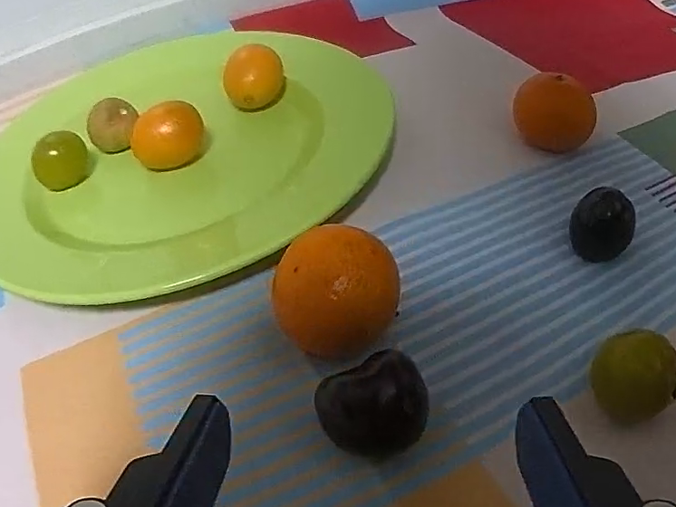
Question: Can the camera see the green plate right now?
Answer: yes

